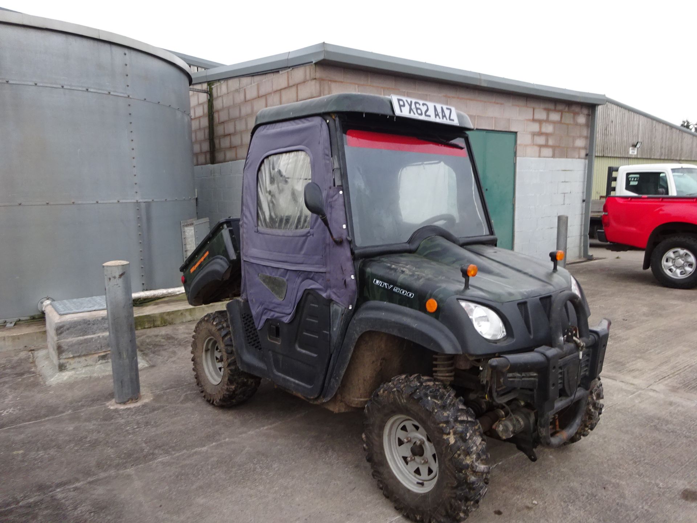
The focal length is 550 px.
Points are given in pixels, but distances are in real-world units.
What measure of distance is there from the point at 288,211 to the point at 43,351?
427 cm

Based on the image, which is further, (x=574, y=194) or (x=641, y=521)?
(x=574, y=194)

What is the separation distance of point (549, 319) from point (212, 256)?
2745mm

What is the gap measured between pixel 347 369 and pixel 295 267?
2.48 feet

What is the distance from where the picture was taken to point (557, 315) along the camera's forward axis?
2.93 meters

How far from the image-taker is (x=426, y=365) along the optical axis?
3.45 m

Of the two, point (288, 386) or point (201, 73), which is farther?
point (201, 73)

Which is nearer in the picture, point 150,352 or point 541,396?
point 541,396

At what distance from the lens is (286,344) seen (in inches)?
148

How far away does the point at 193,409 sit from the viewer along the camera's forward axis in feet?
15.2

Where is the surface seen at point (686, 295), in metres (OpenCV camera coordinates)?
(5.30, 0.54, 8.59)

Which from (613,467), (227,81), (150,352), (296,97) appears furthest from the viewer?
(227,81)

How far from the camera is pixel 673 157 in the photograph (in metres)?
27.6

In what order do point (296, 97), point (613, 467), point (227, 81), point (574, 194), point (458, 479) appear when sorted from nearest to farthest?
point (458, 479), point (613, 467), point (296, 97), point (227, 81), point (574, 194)

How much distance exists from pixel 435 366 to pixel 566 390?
71 cm

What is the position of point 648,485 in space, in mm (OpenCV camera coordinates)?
(1802, 1344, 3297)

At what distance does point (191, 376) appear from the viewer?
18.0 feet

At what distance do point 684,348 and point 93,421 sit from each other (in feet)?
19.2

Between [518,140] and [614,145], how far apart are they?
15.8 m

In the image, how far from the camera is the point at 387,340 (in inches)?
132

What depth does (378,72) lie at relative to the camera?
26.9ft

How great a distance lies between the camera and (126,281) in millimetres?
4629

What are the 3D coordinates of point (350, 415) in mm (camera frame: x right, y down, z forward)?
(16, 1240, 4422)
